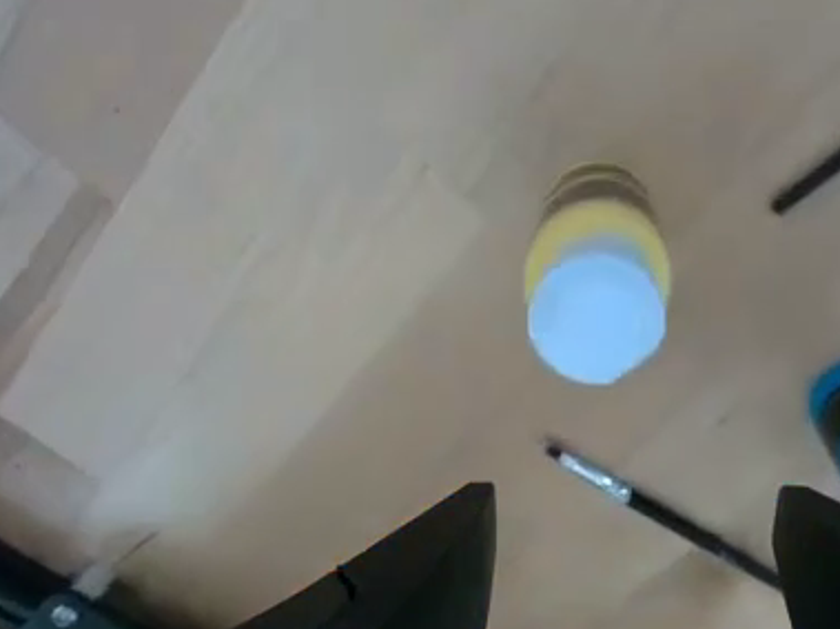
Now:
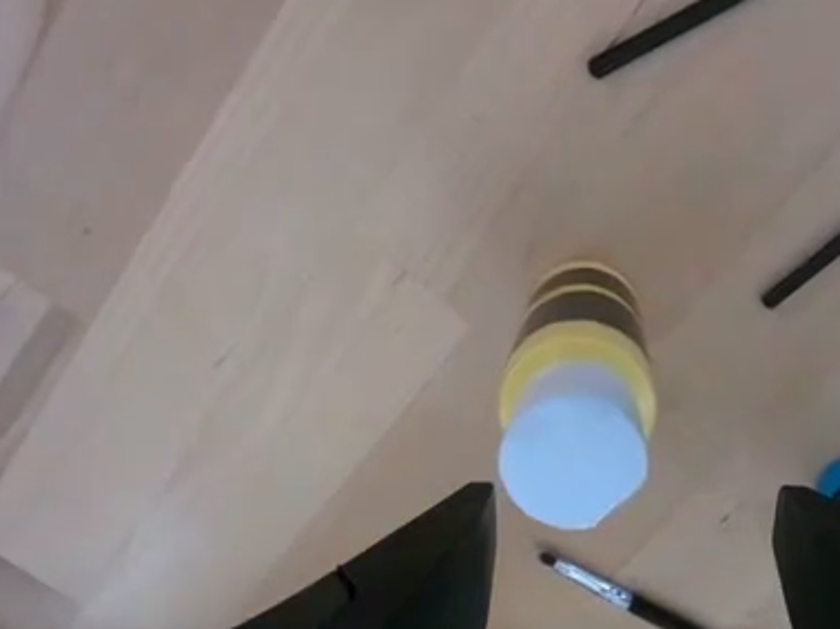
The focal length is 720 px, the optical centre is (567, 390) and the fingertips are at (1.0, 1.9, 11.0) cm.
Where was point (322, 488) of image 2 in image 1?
[341, 375]
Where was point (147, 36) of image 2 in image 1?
out of view
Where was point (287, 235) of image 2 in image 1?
[312, 127]
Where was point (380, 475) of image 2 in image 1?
[398, 364]
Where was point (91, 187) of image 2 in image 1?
[121, 65]
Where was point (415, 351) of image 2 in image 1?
[434, 244]
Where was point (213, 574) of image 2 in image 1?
[231, 459]
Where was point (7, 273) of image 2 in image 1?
[37, 149]
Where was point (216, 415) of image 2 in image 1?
[238, 301]
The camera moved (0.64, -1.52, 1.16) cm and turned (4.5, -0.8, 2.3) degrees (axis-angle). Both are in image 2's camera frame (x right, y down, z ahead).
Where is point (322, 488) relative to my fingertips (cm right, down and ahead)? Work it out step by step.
Same point in image 1: (341, 375)
Lens distortion: small
Without the rotation = (341, 375) rotated by (-4.5, 0.8, -2.3) degrees = (352, 440)
Parallax in y = 440 - 488 = -48 px
Pixels from centre = 440 - 390 = 50 px
Depth = (focal length · move down - pixels from centre · move ahead) / parallax = (720 · (-1.52) - 50 · 1.16) / (-48) = (-1094.4 - 58) / (-48) = -1152.4 / (-48) = 24.0 cm
Right of the camera = (x - centre x) · depth / focal length = (322 - 567) · 24.0 / 720 = -8.2 cm
Down from the camera = (y - centre y) · depth / focal length = (488 - 390) · 24.0 / 720 = 3.3 cm
Offset = (right, down, depth) - fingertips = (-8.2, 3.3, 24.0) - (1.0, 1.9, 11.0) = (-9.2, 1.4, 13.0) cm
Between the fingers? no
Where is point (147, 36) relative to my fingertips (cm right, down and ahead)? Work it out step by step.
Same point in image 1: out of view, so can't triangulate
Depth by eye ≈ 19.5 cm
Right of the camera ≈ -11.6 cm
Down from the camera ≈ -9.7 cm
Offset = (right, down, depth) - fingertips = (-11.6, -9.7, 19.5) - (1.0, 1.9, 11.0) = (-12.6, -11.6, 8.5) cm
Between the fingers? no
